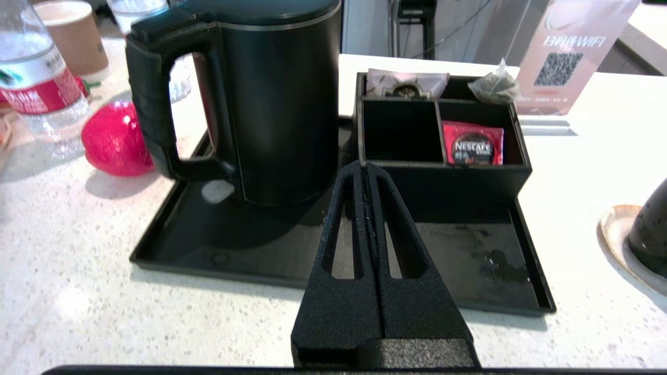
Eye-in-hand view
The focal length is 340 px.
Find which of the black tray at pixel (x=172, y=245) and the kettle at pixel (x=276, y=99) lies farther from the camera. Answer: The black tray, I'd say.
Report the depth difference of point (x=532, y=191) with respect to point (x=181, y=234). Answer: Point (x=532, y=191) sits 6.4 centimetres further back.
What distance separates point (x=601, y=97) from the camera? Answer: Roughly 52.5 centimetres.
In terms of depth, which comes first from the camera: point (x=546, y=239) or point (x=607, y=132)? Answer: Going with point (x=546, y=239).
